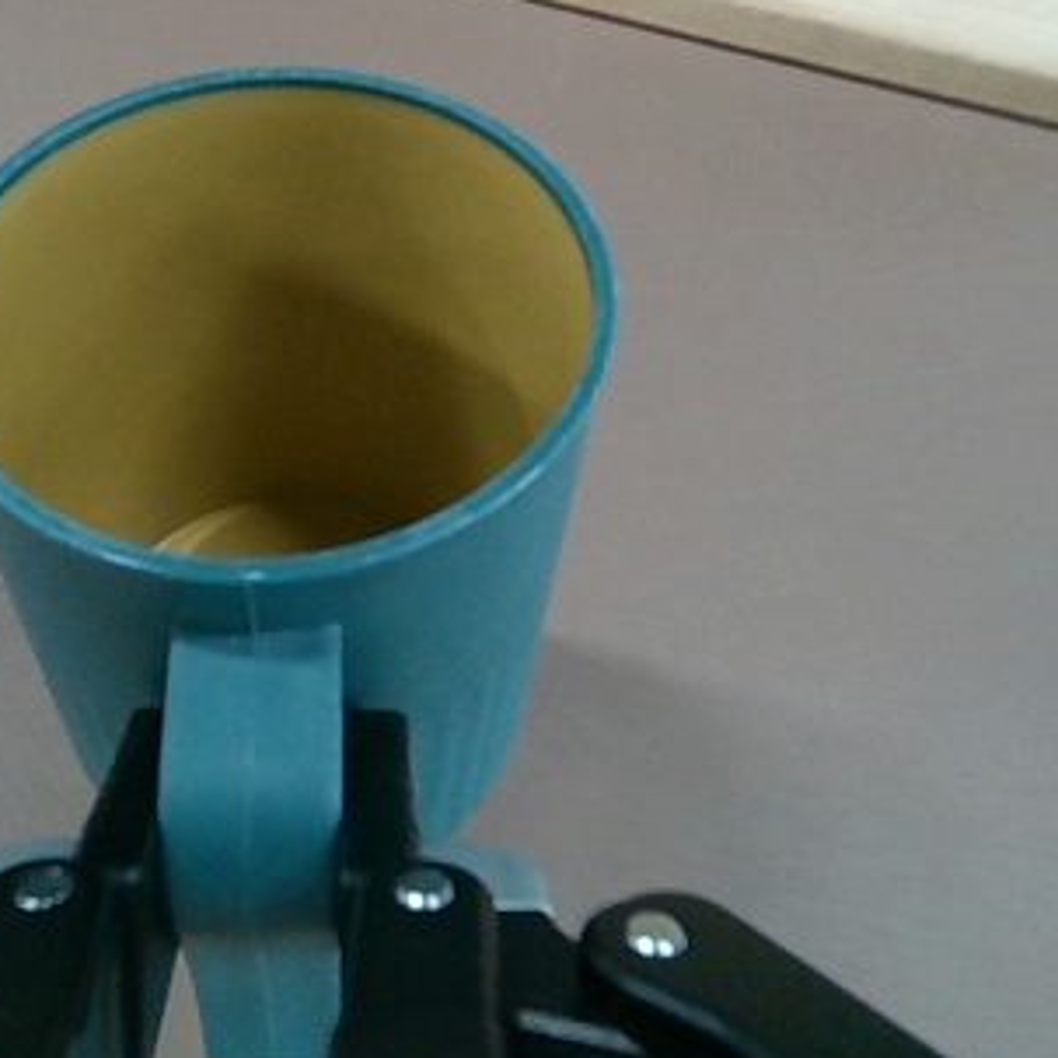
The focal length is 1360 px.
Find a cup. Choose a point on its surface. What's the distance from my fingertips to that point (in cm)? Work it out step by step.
Where the fingertips would meet: at (264, 844), depth ≈ 16.4 cm
Cup: at (263, 336), depth ≈ 20.5 cm
Ahead = object depth - fingertip depth = 20.5 - 16.4 = 4.1 cm
Right of the fingertips ≈ -0.3 cm
Down from the fingertips ≈ -6.2 cm
Total distance = sqrt(ahead^2 + right^2 + down^2) = sqrt(4.1^2 + (-0.3)^2 + (-6.2)^2) = 7.4 cm
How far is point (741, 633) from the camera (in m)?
0.269
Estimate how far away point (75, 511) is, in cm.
20.1
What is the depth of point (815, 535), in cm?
28.2
